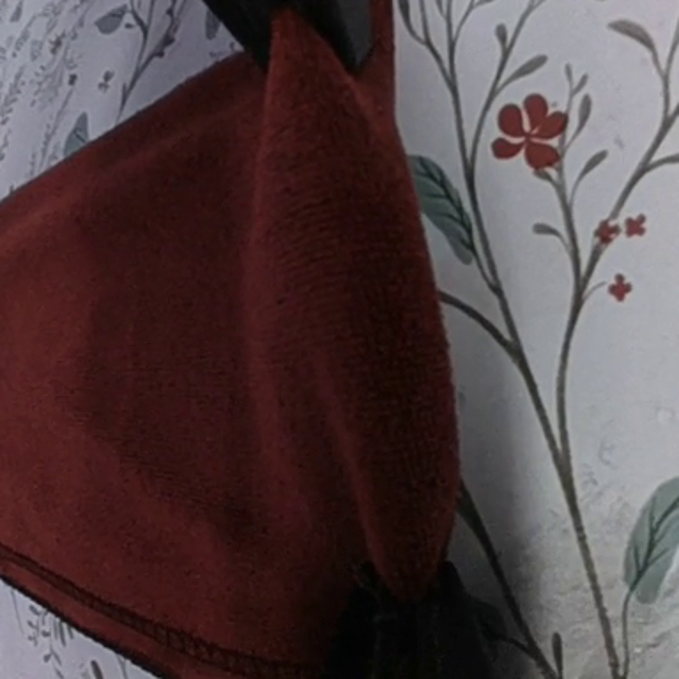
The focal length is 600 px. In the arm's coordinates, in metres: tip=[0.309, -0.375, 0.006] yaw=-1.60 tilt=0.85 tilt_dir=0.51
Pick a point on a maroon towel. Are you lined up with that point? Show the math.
Maroon towel: at (174, 412)
Spot straight below the gripper: (423, 580)
Offset right in the picture: about -0.061 m
Offset up in the picture: about 0.030 m
Picture right, in the arm's axes = (cos(yaw), sin(yaw)) = (cos(-1.60), sin(-1.60)) = (-0.029, -1.000)
Picture up, in the arm's axes = (-sin(yaw), cos(yaw)) = (1.000, -0.029)
Move = offset right * picture right + offset up * picture up = -0.061 * (-0.029, -1.000) + 0.030 * (1.000, -0.029) = (0.032, 0.060) m
Target = tip + move = (0.309, -0.375) + (0.032, 0.060) = (0.341, -0.315) m
Distance to move = sqrt(0.032^2 + 0.060^2) = 0.068 m
Lined up (within 0.02 m)? 0.068 >= 0.02, so no
